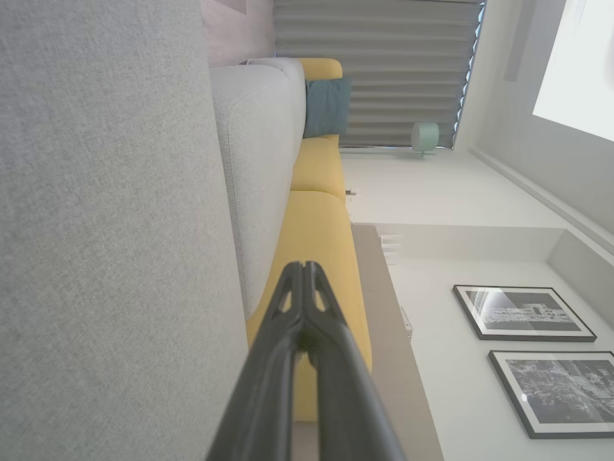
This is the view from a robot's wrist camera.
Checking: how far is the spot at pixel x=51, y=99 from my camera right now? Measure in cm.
approx. 14.1 centimetres

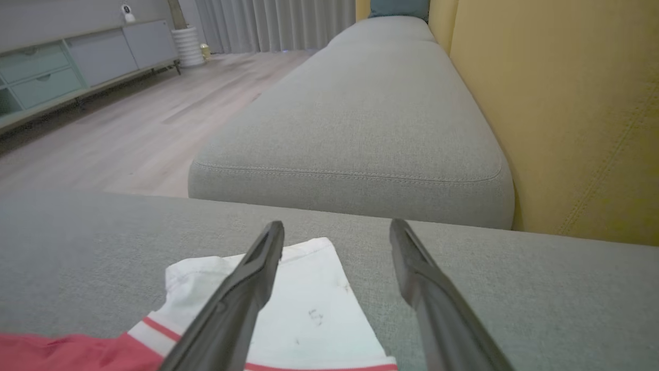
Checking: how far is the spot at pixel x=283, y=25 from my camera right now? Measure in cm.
approx. 323.8 centimetres

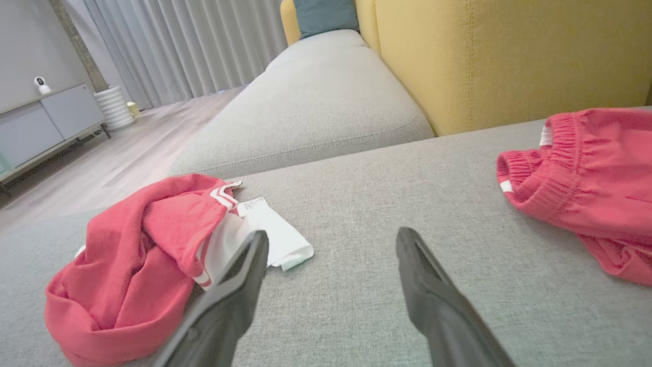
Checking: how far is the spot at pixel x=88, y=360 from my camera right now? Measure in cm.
approx. 18.7 centimetres

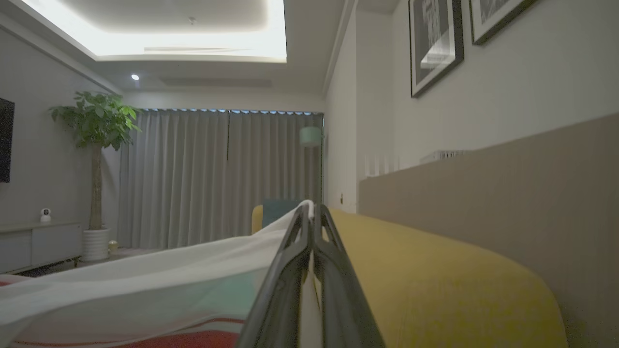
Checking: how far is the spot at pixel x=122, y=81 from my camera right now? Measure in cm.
approx. 327.9 centimetres

